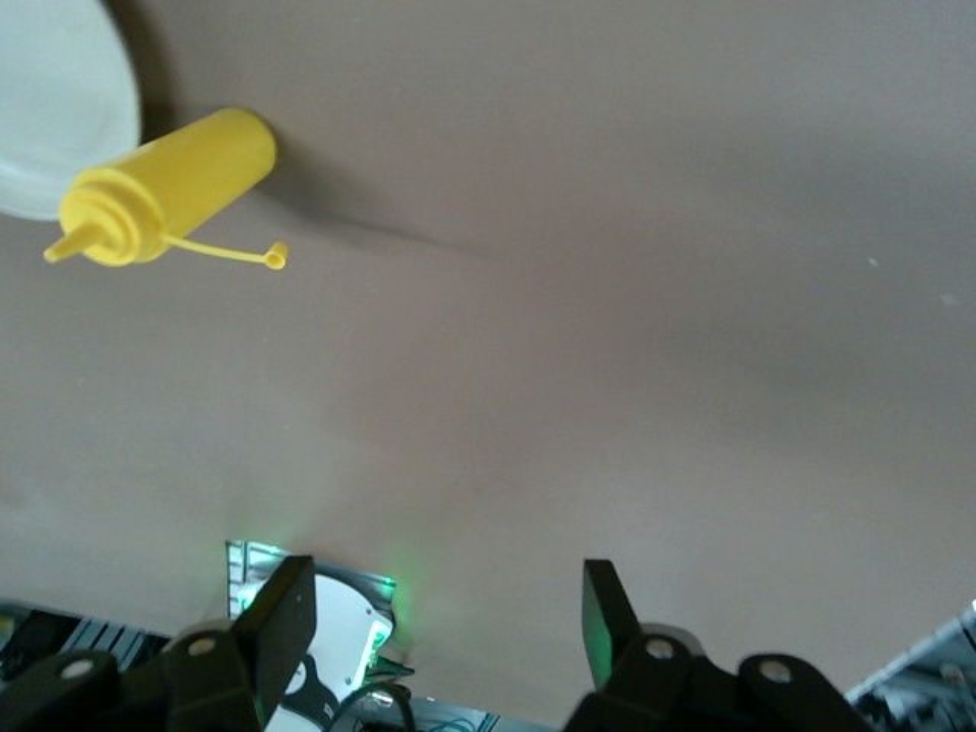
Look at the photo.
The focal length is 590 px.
How far in front of the end effector tip, along its axis, is the yellow squeeze bottle? Give it in inches. Digits only. -> 4.5
Left or right of the gripper: the yellow squeeze bottle? -> left
by how far is the yellow squeeze bottle above or below the gripper axis in the wrist cam image
Give it in inches. -> up 4.7
